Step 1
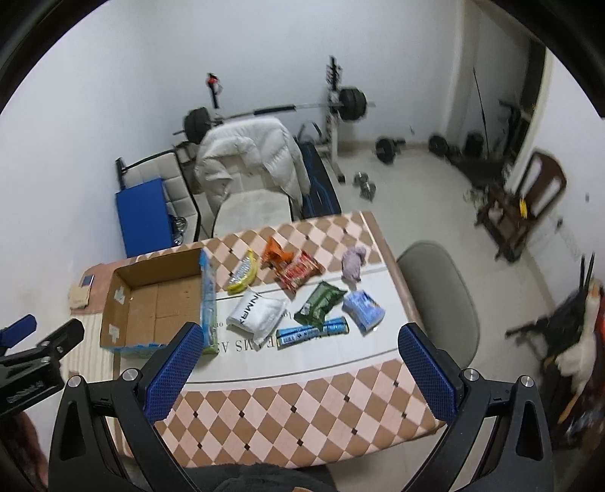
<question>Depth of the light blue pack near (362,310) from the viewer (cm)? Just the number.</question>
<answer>52.7</answer>
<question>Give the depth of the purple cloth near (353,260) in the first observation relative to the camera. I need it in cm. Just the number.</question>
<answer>59.9</answer>
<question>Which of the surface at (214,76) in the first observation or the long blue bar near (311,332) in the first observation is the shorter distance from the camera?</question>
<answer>long blue bar near (311,332) in the first observation</answer>
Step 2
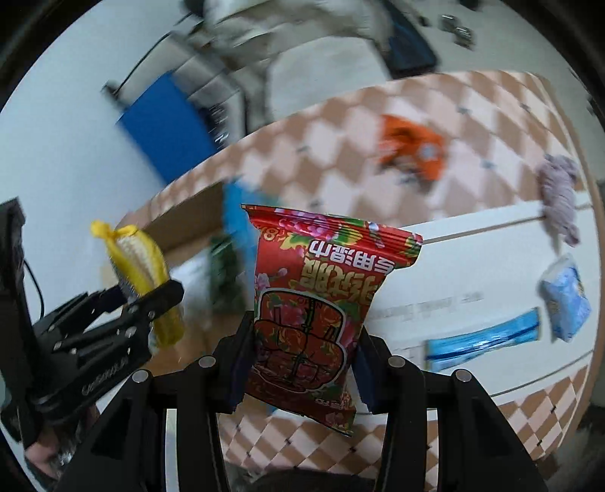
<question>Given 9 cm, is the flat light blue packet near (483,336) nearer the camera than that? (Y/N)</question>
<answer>N.</answer>
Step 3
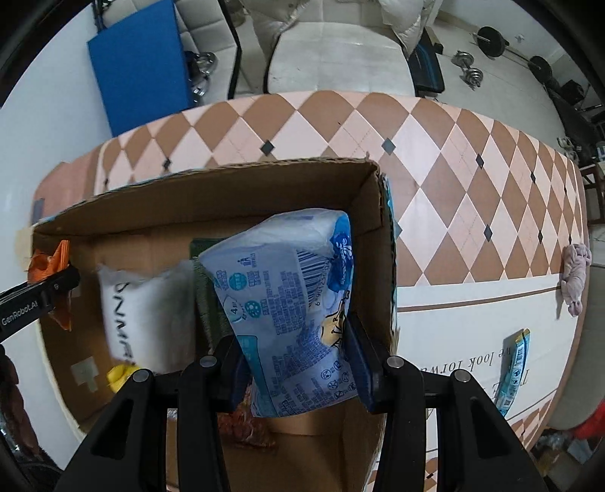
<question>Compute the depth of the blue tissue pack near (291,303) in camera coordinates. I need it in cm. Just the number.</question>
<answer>8.7</answer>
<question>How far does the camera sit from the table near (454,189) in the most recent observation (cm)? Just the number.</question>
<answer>19.7</answer>
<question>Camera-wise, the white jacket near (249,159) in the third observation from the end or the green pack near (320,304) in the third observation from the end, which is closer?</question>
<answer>green pack</answer>
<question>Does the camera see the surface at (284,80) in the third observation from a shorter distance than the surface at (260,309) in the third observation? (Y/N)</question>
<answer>N.</answer>
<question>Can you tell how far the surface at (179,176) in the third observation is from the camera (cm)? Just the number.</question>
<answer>9.7</answer>
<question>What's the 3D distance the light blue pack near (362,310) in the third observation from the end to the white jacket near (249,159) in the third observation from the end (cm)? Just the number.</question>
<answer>101.0</answer>
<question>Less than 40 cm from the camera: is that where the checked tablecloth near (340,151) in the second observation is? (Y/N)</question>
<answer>Y.</answer>
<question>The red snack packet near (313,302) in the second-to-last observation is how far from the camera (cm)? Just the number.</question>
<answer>8.9</answer>
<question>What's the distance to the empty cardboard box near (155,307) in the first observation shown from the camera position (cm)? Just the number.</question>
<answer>57.9</answer>
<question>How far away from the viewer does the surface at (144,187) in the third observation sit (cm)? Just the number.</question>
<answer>10.1</answer>
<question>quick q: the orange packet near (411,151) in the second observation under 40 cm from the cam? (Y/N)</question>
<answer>Y.</answer>
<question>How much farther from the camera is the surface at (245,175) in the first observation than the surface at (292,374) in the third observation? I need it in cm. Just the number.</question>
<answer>115.7</answer>
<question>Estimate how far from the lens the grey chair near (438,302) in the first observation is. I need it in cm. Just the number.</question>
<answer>49.0</answer>
